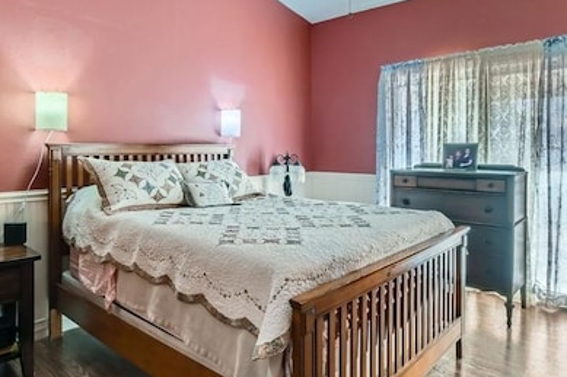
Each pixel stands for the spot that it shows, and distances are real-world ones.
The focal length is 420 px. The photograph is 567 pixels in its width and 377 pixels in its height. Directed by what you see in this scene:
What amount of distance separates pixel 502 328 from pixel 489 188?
1.00m

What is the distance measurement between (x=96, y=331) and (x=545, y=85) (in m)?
3.71

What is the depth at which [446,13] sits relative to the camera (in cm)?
386

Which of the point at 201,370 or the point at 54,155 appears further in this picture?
the point at 54,155

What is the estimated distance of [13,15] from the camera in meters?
2.61

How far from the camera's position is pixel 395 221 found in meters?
2.33

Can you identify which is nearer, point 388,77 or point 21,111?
point 21,111

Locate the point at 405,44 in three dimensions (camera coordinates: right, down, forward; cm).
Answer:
(123, -147, 416)

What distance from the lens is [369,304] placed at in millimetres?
1863

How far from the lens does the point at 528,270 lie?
11.8ft

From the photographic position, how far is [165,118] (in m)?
3.59

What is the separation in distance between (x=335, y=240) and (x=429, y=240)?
2.33 feet

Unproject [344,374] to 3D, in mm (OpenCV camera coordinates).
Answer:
(232, 708, 1707)

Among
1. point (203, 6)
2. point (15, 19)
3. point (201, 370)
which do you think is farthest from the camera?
point (203, 6)

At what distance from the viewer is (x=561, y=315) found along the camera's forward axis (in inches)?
135

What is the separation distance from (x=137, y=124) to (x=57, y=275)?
1.28 m

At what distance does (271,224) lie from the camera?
7.54ft

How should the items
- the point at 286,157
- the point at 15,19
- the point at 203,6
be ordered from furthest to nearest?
the point at 286,157 > the point at 203,6 > the point at 15,19

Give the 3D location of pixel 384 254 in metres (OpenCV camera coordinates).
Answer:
(0.46, 0.30, 2.01)

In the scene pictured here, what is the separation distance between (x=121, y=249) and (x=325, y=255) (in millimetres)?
1161

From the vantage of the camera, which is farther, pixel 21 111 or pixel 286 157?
pixel 286 157

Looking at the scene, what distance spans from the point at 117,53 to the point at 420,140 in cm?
289

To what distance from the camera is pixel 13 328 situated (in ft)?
7.87
